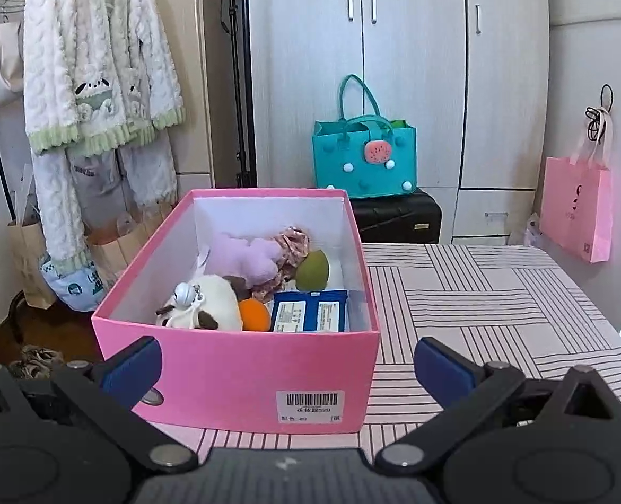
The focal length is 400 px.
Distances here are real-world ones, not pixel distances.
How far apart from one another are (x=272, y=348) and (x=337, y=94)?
102.5cm

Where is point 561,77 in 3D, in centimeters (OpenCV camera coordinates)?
(85.7, -58.1, 104.2)

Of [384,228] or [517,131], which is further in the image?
[517,131]

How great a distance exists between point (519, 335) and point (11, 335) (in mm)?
1588

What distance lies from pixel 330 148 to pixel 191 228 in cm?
61.4

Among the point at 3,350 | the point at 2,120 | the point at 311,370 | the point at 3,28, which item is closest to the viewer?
the point at 311,370

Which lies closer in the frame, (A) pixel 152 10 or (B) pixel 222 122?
(A) pixel 152 10

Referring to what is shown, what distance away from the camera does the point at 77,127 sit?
74.1 cm

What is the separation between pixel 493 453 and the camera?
54 millimetres

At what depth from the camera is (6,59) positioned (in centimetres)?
80.6

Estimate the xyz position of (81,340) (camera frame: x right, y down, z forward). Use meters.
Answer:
(-0.819, 0.324, 1.233)

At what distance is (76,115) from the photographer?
736 mm

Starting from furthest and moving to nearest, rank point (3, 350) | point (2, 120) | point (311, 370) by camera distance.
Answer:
point (3, 350) → point (2, 120) → point (311, 370)

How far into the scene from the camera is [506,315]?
1.385ft

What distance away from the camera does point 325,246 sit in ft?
1.654

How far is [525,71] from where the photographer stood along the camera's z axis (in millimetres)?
1077

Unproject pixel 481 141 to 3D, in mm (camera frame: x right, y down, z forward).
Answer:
(569, -361, 1190)

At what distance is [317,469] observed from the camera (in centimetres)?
5.3

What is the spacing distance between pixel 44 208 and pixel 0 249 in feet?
1.896

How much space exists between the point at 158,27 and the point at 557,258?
4.699ft

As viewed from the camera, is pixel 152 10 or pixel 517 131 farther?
pixel 517 131

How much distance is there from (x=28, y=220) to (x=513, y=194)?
1718 mm

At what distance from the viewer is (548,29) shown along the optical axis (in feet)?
3.297
